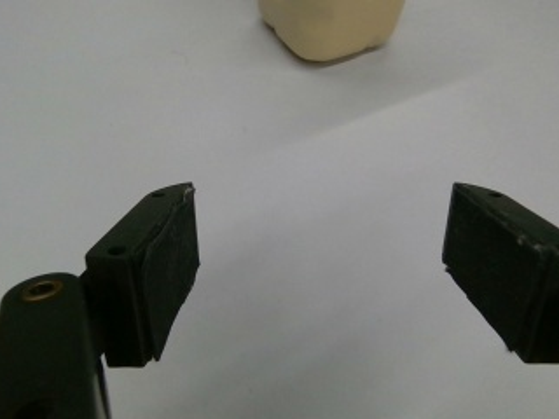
What distance separates the point at <338, 65> from the camera, in cm? No need to be exact. -> around 26 centimetres
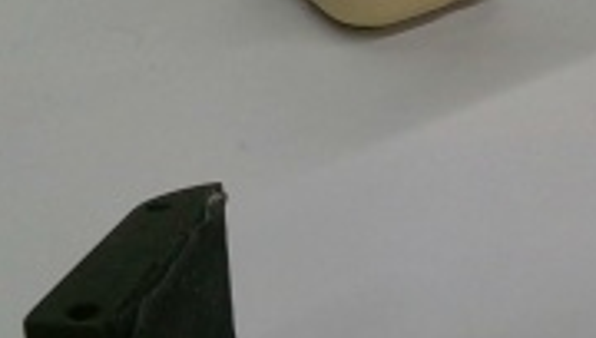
What distance separates the point at <432, 329> from the camera, in cm? No need to be exact. -> around 19 centimetres
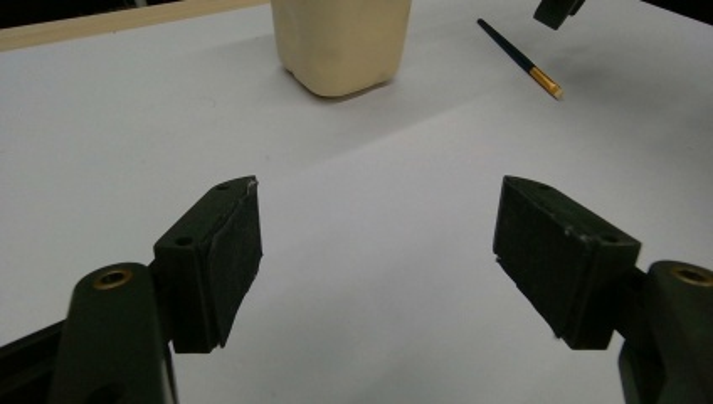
What distance separates the point at <63, 275> from the camera, in cm? No need to be exact. -> around 17 centimetres
